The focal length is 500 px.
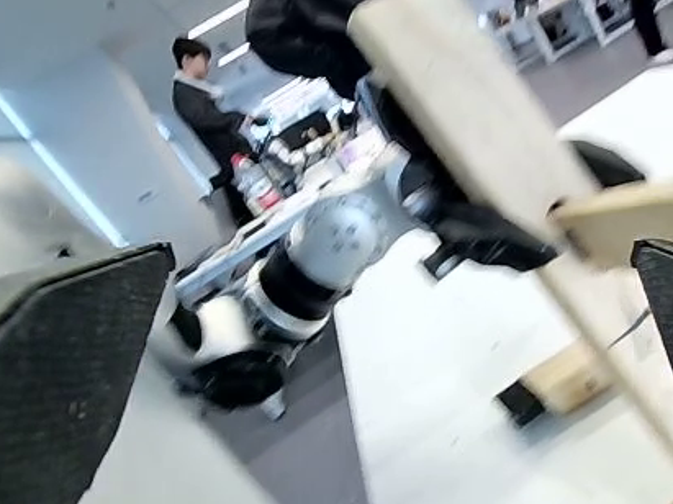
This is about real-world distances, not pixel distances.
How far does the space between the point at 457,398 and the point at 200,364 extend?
198 mm

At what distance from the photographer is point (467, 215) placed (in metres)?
0.191

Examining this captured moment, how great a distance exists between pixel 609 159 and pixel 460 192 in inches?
2.29

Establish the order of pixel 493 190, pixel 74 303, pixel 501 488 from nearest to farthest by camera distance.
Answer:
pixel 74 303
pixel 493 190
pixel 501 488

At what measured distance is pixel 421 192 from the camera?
0.224 metres

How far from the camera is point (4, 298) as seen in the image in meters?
0.070

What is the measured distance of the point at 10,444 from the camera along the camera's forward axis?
67mm

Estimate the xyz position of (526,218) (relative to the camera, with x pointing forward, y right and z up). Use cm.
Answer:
(17.9, 7.1, 1.3)

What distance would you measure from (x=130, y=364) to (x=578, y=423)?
0.290 metres

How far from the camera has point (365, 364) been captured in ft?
1.821

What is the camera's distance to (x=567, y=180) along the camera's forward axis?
0.184 metres

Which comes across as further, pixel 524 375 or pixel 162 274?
pixel 524 375

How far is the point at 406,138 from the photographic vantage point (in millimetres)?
209

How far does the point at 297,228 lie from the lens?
0.340 m

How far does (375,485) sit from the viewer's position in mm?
376

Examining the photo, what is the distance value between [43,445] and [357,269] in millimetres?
271

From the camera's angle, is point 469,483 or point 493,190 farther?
point 469,483

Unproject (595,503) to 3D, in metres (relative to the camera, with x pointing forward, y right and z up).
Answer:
(0.248, 0.132, -0.129)

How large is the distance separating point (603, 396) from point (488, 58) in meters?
0.230

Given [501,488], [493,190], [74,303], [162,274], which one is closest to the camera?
[74,303]

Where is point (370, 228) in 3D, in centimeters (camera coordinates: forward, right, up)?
(32.1, 2.3, 1.6)

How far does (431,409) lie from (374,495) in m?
0.078

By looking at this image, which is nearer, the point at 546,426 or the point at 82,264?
the point at 82,264
